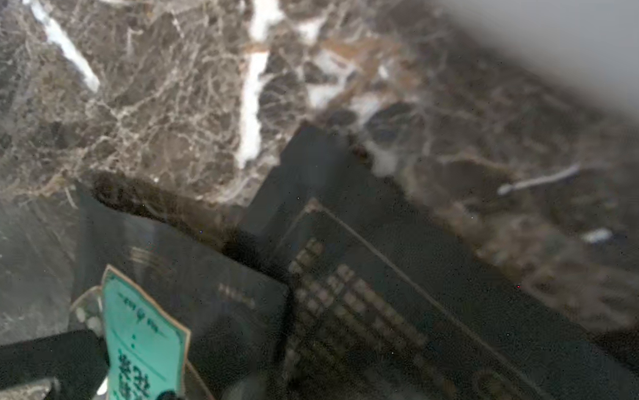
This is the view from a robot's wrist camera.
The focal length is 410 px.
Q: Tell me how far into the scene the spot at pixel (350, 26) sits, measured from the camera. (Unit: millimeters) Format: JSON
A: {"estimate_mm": 88}
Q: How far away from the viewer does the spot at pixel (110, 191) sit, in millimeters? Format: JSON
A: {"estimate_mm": 114}
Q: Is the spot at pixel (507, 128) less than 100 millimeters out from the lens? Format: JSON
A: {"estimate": true}
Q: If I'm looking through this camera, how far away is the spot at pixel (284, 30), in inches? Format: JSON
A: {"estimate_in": 3.6}
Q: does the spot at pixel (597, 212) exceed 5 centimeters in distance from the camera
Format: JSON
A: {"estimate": true}
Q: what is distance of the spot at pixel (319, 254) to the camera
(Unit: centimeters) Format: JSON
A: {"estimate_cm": 9.6}
